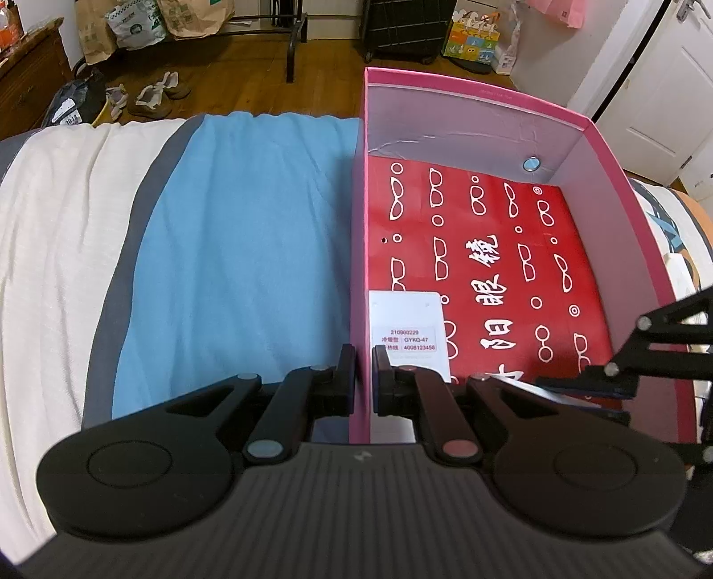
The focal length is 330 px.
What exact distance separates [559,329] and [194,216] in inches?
12.00

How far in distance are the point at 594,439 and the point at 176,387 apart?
0.755 ft

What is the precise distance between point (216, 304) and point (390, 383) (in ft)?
0.545

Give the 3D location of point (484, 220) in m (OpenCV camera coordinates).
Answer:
(0.103, -0.045, 0.259)

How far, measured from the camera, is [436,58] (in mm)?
1280

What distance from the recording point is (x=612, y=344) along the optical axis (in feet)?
0.680

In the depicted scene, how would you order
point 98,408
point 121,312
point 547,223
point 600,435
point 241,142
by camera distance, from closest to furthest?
point 600,435 → point 98,408 → point 121,312 → point 547,223 → point 241,142

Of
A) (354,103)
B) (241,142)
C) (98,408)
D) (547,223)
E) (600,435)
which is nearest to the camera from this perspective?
(600,435)

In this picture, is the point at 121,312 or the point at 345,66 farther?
the point at 345,66

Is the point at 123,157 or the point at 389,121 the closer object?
the point at 389,121

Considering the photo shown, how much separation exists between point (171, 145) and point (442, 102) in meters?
0.270

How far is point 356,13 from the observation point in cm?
112.3

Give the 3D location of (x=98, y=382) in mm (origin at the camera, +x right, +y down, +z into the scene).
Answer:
(-192, 79, 180)

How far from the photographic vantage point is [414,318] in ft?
0.684

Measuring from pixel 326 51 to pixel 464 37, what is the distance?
63.0 cm

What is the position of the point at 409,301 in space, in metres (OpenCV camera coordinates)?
(0.033, 0.017, 0.215)

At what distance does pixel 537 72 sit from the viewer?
112.0 cm

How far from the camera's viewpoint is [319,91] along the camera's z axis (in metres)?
1.025

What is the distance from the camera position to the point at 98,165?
26.5 centimetres

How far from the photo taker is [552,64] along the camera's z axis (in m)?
1.009

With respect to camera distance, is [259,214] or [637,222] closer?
[637,222]

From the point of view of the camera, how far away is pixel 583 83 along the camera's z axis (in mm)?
871

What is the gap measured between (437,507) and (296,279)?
0.205m
